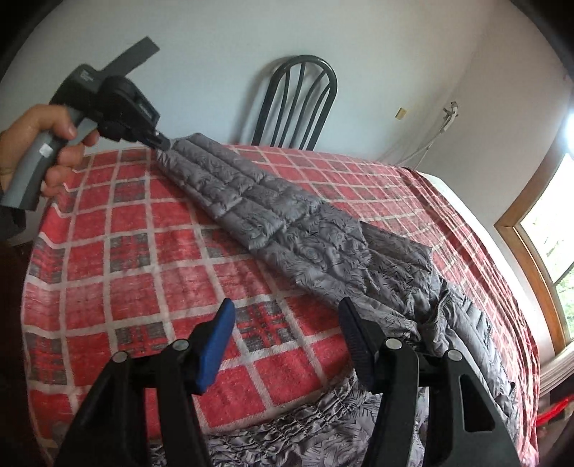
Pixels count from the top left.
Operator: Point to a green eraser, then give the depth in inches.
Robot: This image doesn't seem to have a green eraser in it.
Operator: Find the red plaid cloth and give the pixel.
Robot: (136, 251)
